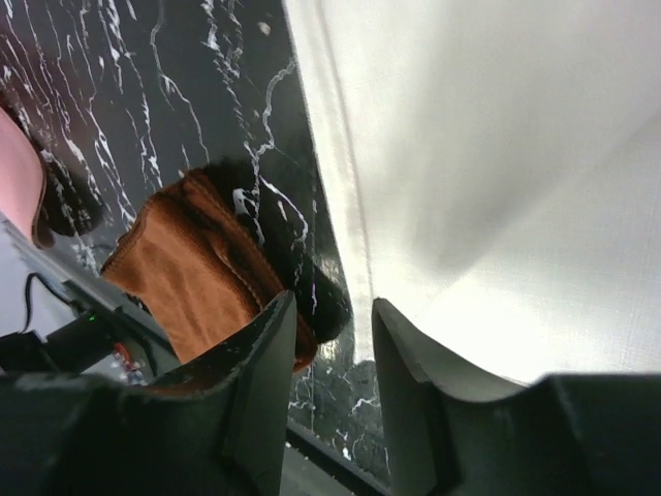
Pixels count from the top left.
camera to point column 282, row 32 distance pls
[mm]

172

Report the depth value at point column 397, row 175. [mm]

165

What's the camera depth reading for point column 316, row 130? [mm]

176

